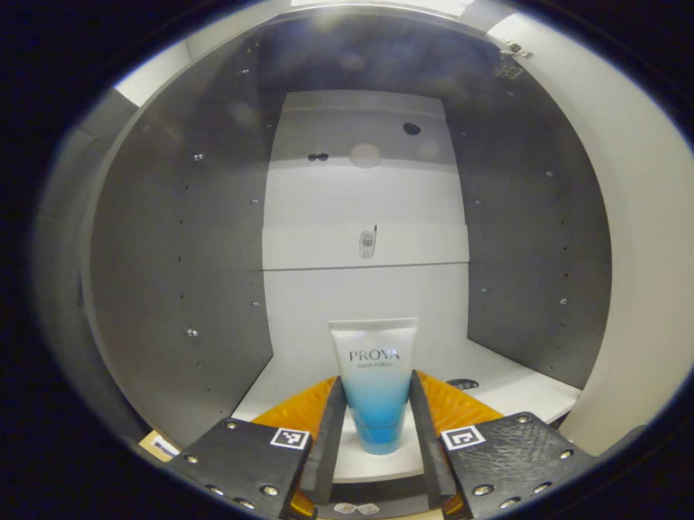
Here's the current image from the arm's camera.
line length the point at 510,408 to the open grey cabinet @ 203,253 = 35.9 centimetres.
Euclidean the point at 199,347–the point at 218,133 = 24.4 centimetres.
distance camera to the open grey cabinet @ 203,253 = 19.6 centimetres.
